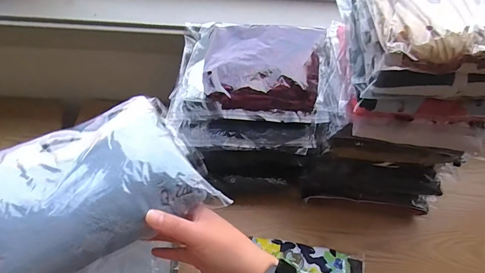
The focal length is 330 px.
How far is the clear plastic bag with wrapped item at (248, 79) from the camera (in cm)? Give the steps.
Opposite edges: (171, 109), (327, 113)
Physical span ≈ 27.3 cm
Span in pixels = √((327 − 171)² + (113 − 109)²) = 156 px
Distance from the camera = focal length × physical span ÷ span in pixels = 330 × 27.3 ÷ 156 = 57.8 cm
